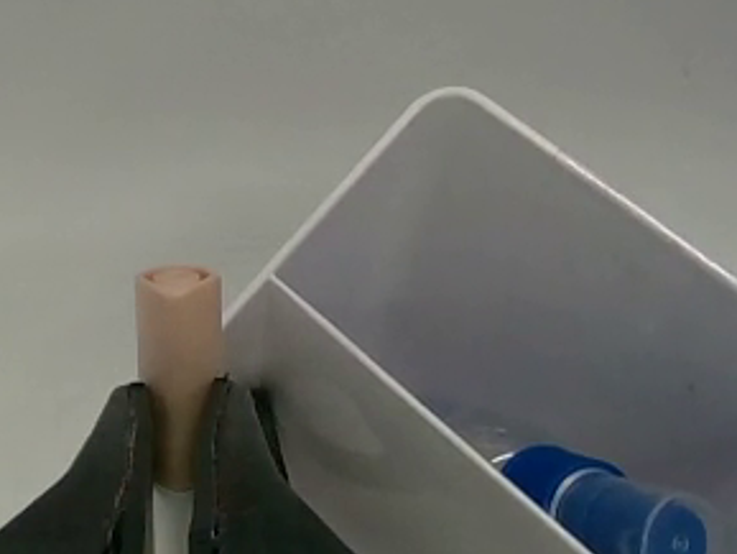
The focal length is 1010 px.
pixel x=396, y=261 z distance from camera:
22 cm.
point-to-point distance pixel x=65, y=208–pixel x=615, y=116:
20 cm.
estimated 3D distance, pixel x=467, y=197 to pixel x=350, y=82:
18 cm.
